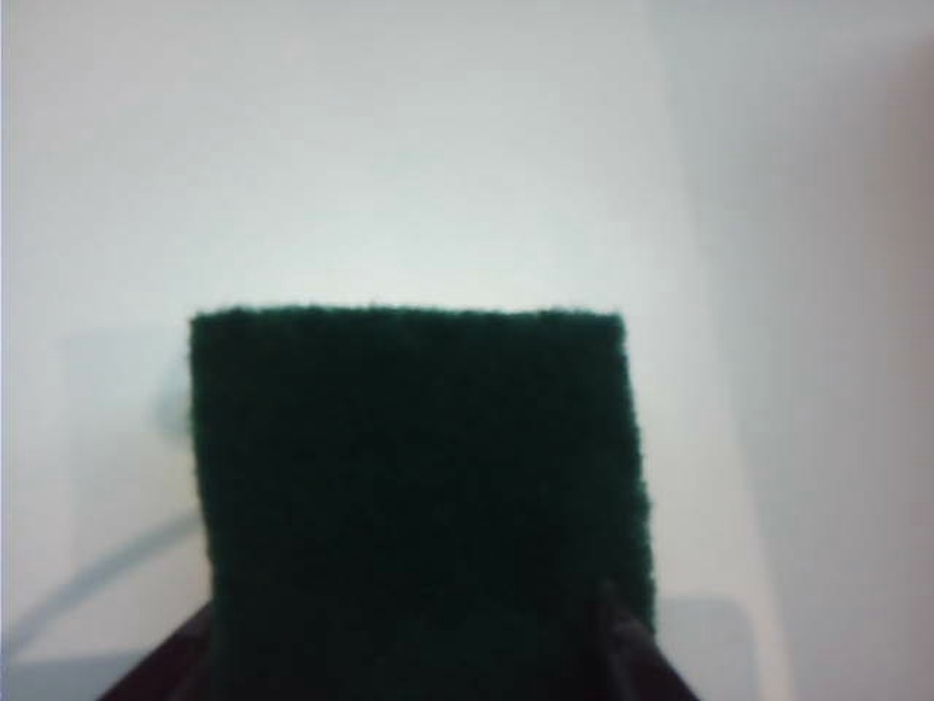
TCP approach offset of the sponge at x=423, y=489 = 0.010 m
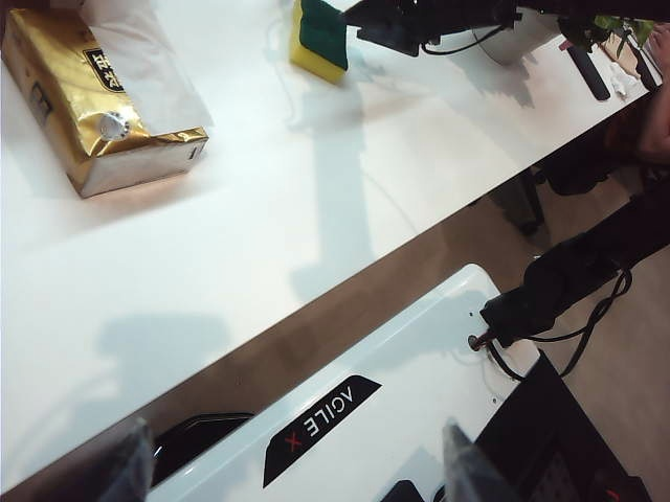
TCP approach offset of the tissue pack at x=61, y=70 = 0.305 m
